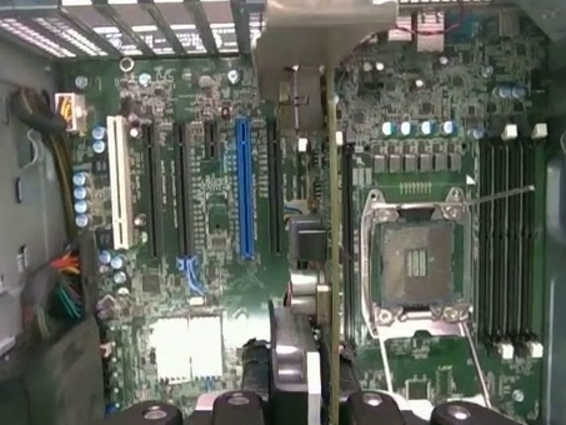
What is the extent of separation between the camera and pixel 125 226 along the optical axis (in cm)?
31.6

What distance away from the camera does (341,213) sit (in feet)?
1.104

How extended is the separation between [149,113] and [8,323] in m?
0.153

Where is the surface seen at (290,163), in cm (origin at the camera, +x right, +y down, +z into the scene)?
(0.5, -3.3, 33.1)

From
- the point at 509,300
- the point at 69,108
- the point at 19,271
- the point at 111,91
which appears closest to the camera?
the point at 19,271

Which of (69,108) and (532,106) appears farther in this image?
(532,106)

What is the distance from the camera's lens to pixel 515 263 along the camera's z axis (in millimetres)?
342

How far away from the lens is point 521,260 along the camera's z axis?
1.129ft

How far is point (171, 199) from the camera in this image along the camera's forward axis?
32.8 centimetres

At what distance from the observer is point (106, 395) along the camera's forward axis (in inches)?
13.34

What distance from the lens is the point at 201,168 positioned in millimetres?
329

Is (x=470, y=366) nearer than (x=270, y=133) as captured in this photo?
No

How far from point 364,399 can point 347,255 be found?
230mm

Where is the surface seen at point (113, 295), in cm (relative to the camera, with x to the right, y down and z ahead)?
(-11.6, 5.7, 33.3)

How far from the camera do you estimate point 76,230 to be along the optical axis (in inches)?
12.84

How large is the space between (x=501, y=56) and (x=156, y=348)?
30.6cm

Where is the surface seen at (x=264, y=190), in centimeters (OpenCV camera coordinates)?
(-1.3, -1.5, 33.0)

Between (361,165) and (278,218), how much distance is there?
0.067 metres

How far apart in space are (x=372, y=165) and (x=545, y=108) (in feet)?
0.409

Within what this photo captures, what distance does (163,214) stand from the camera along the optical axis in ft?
1.079

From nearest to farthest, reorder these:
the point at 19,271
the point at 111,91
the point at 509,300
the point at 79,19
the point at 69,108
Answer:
the point at 79,19 < the point at 19,271 < the point at 69,108 < the point at 111,91 < the point at 509,300

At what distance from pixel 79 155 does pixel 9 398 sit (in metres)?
0.164

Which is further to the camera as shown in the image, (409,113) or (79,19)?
(409,113)
